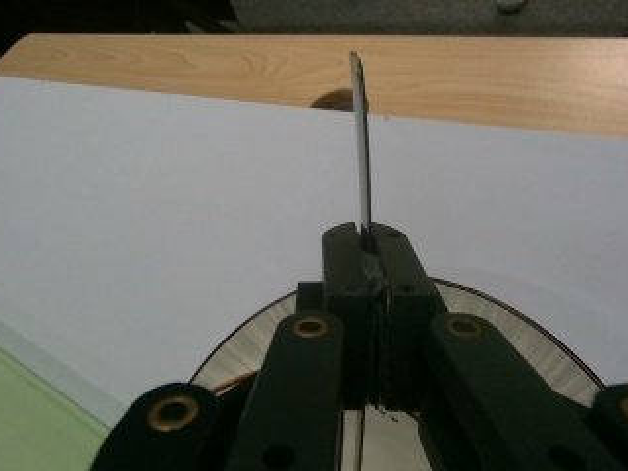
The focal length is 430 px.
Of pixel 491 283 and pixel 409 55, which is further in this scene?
pixel 409 55

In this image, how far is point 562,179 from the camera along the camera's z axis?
0.685 ft

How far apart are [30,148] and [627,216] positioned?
0.464 meters

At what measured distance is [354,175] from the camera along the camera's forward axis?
0.255m

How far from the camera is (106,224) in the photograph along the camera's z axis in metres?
0.310

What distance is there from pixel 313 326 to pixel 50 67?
23.61 inches

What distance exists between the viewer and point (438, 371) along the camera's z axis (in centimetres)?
6.8

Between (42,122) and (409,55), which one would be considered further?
(42,122)

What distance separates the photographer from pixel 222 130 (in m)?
0.317

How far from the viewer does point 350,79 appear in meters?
0.330

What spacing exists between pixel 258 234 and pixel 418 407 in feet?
0.618

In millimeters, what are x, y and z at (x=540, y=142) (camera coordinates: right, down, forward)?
(121, -50, 223)

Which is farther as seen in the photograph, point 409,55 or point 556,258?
point 409,55

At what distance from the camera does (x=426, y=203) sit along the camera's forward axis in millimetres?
228

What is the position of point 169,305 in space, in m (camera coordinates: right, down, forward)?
(-0.085, 0.041, 0.255)

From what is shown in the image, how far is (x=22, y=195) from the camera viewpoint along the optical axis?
14.44 inches

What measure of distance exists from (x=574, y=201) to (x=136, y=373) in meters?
0.246
